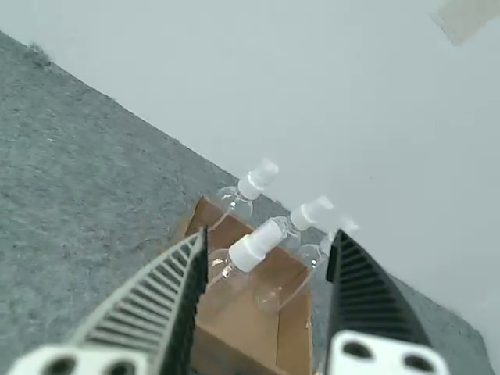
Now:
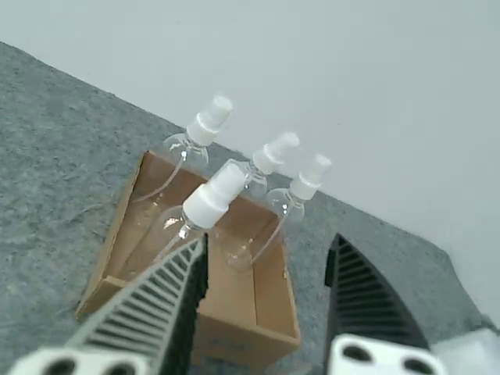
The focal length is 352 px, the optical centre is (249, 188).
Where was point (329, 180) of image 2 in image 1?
[362, 241]
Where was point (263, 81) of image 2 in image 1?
[309, 144]
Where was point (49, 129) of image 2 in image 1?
[126, 167]
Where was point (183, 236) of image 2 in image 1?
[225, 275]
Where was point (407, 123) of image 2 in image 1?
[444, 197]
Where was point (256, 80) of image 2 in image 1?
[303, 142]
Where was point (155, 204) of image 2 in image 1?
hidden
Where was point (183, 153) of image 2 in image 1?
[233, 203]
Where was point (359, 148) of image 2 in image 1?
[395, 214]
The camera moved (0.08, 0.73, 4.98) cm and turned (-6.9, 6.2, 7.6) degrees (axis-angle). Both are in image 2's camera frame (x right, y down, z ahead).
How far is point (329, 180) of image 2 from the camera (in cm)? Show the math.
Same point in image 1: (362, 241)
Lens distortion: small
Corrected for the turn = (362, 241) rotated by (6.9, -6.2, -7.6) degrees = (324, 185)
Shift in x = 324 - 329 = -5 px, too small to triangulate
Depth: about 64.2 cm
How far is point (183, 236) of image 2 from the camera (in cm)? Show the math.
Same point in image 1: (225, 275)
Lens distortion: small
Corrected for the turn = (225, 275) rotated by (6.9, -6.2, -7.6) degrees = (196, 237)
Shift in x = 196 - 183 = 13 px
Pixels from centre = 196 - 249 = -53 px
Depth = (focal length * move right - pixels from centre * move ahead) / shift = (352 * 0.08 - (-53) * 4.98) / 13 = (28.16 - (-263.94)) / 13 = 292.1 / 13 = 22.5 cm
